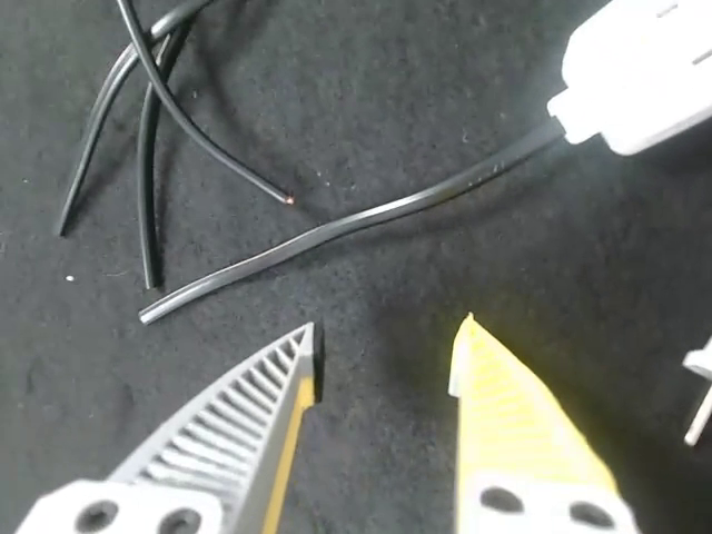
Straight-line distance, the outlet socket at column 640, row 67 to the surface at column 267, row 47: 103 millimeters.
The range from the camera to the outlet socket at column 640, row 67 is 101 millimeters.
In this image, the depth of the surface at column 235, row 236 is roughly 156 millimeters.
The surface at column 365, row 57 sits 146 millimeters from the camera.
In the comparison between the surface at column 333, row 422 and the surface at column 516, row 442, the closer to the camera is the surface at column 516, row 442.
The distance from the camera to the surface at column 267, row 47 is 157 millimeters.
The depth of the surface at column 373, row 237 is 142 millimeters.
